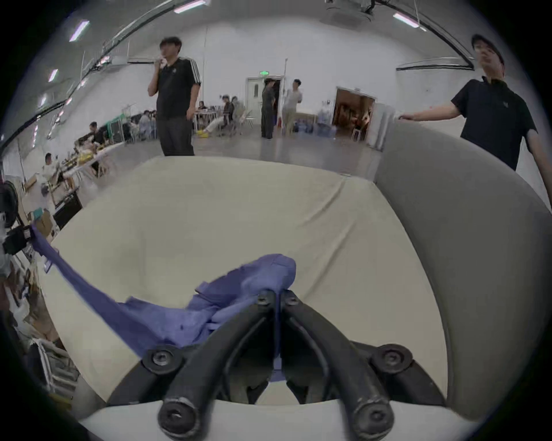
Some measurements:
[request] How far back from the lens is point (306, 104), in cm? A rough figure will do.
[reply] It's about 522 centimetres away.
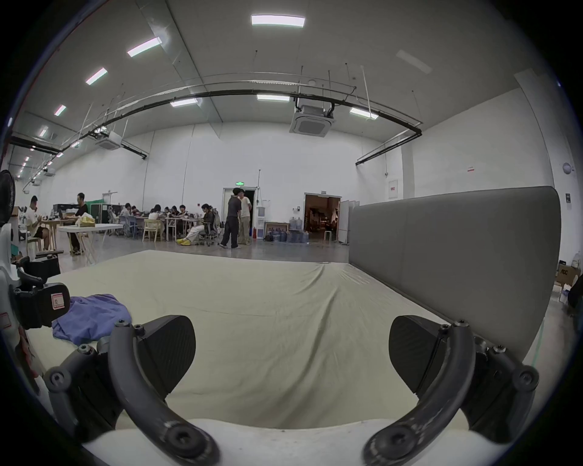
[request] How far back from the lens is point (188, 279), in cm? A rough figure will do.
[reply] It's about 84 centimetres away.
